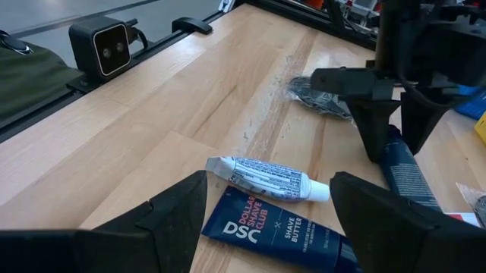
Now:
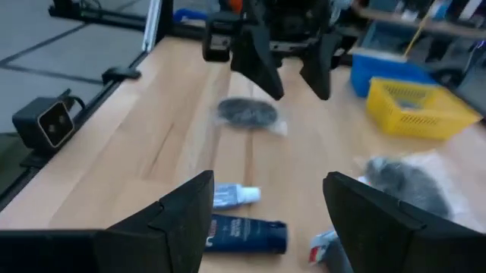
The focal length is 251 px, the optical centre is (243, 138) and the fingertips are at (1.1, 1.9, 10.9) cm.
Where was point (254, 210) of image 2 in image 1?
[319, 213]
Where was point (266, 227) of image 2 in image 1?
[338, 242]
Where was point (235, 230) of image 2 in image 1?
[292, 233]
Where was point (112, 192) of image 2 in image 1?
[149, 140]
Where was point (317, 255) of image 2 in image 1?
out of view
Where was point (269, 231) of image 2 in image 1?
[341, 248]
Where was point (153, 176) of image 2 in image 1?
[200, 135]
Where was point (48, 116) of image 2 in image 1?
[105, 37]
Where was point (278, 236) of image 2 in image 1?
[351, 259]
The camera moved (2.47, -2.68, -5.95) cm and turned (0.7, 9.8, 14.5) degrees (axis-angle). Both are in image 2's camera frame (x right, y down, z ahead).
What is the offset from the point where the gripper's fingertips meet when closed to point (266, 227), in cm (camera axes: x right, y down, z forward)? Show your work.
Same point in image 1: (338, 242)
Lens distortion: small
Without the rotation = (338, 242) rotated by (-0.7, -9.8, -14.5) degrees = (314, 219)
Parallax in x = 314 - 266 = 48 px
Pixels from centre = 314 - 243 = 71 px
Depth = (focal length × move right - pixels from centre × move ahead) / parallax = (251 × 2.47 - 71 × (-5.95)) / 48 = (619.97 - (-422.45)) / 48 = 1042.42 / 48 = 21.7 cm
Right of the camera = (x - centre x) × depth / focal length = (266 - 243) × 21.7 / 251 = 2.0 cm
Down from the camera = (y - centre y) × depth / focal length = (227 - 138) × 21.7 / 251 = 7.7 cm
Offset = (right, down, depth) - fingertips = (2.0, 7.7, 21.7) - (1.1, 1.9, 10.9) = (0.9, 5.8, 10.8) cm
If I closed now, would that point be between the fingertips? no
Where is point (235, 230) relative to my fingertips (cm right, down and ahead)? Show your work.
Same point in image 1: (292, 233)
Lens distortion: small
Without the rotation = (292, 233) rotated by (-0.7, -9.8, -14.5) degrees = (271, 224)
Parallax in x = 271 - 235 = 36 px
Pixels from centre = 271 - 243 = 28 px
Depth = (focal length × move right - pixels from centre × move ahead) / parallax = (251 × 2.47 - 28 × (-5.95)) / 36 = (619.97 - (-166.6)) / 36 = 786.57 / 36 = 21.8 cm
Right of the camera = (x - centre x) × depth / focal length = (235 - 243) × 21.8 / 251 = -0.7 cm
Down from the camera = (y - centre y) × depth / focal length = (230 - 138) × 21.8 / 251 = 8.0 cm
Offset = (right, down, depth) - fingertips = (-0.7, 8.0, 21.8) - (1.1, 1.9, 10.9) = (-1.8, 6.1, 10.9) cm
If I closed now, would that point be between the fingertips? no
